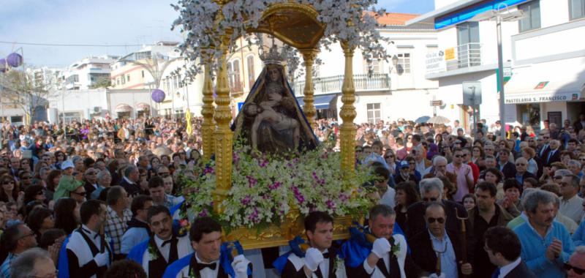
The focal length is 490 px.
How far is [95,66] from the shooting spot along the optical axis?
262 feet

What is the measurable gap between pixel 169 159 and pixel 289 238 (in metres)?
6.96

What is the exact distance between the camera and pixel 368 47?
206 inches

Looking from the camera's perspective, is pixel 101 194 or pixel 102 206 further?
pixel 101 194

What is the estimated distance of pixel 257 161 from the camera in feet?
17.3

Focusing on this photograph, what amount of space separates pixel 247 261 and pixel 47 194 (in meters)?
5.34

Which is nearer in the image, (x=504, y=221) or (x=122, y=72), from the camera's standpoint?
(x=504, y=221)

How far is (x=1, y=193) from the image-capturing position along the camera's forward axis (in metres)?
7.88

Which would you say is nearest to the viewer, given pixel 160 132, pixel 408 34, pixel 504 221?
pixel 504 221

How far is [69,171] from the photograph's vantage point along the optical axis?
26.8 ft

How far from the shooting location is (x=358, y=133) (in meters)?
17.9

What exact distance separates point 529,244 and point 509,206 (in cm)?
147

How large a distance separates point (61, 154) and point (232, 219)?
31.3ft

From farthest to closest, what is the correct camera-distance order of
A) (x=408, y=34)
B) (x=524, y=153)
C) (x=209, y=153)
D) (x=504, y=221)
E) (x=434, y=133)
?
(x=408, y=34) → (x=434, y=133) → (x=524, y=153) → (x=209, y=153) → (x=504, y=221)

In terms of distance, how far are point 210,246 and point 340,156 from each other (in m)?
2.03

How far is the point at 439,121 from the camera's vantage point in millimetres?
19188

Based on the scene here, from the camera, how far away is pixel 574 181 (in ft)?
18.9

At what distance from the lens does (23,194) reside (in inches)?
289

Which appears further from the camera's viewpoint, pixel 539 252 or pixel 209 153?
pixel 209 153

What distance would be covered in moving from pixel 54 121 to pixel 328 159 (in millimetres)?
46130

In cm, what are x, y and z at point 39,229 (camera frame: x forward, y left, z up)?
(525, 268, -96)

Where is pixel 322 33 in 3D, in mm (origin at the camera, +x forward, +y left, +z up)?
(6016, -360, 1286)

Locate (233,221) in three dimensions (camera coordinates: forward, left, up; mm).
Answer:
(4551, 542, -758)
